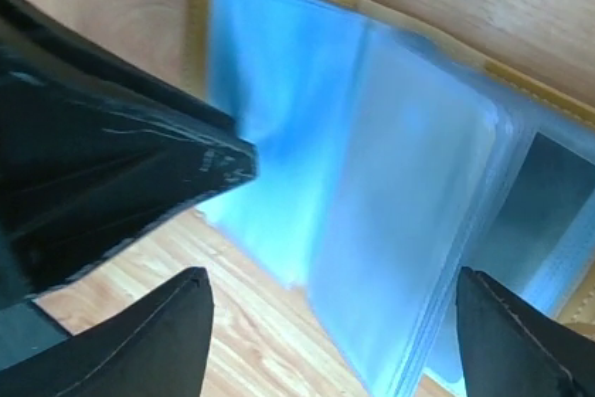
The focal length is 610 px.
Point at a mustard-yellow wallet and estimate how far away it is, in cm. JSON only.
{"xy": [441, 169], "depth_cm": 15.3}
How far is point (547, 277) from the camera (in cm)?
17.2
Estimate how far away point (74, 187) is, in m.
0.163
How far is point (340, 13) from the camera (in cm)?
17.6
